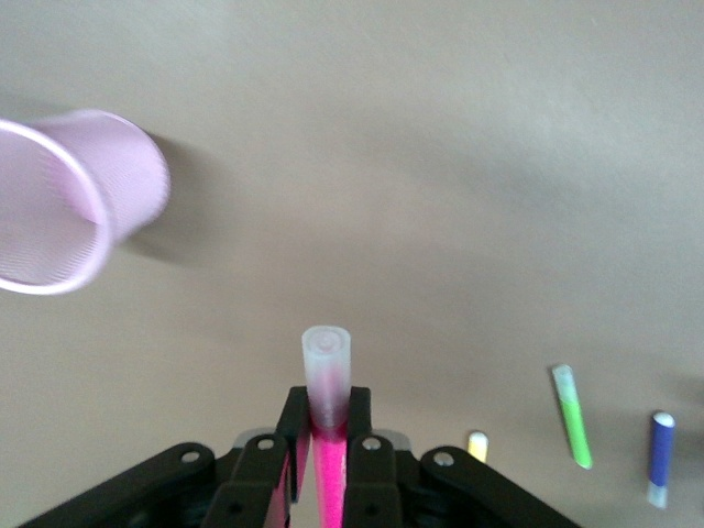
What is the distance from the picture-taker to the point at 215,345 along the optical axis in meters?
0.355

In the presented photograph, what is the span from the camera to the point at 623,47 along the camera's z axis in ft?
0.894

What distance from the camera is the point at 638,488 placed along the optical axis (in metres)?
0.461

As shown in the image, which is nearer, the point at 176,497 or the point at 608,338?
the point at 176,497

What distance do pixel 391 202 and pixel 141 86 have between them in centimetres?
18.1

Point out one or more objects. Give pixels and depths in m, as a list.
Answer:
- marker [326,363]: 0.144 m
- pale pink cup [66,199]: 0.294 m

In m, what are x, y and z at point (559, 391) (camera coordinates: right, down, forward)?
(0.188, 0.113, 0.390)

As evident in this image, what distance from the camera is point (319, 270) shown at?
331 millimetres

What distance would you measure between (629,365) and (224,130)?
1.303 ft

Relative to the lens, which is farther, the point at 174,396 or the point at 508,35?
the point at 174,396

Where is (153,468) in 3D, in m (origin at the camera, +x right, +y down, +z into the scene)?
(-0.050, 0.050, 0.105)

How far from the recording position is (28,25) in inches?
9.95

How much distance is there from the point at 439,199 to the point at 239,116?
0.492ft

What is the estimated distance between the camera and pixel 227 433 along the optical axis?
0.398 meters

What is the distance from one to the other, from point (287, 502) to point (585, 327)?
331 mm

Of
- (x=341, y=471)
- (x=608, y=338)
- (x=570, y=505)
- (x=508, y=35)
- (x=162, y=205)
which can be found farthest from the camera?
(x=570, y=505)

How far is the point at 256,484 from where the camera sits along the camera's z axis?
0.094 metres

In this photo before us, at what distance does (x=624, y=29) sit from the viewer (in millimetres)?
268
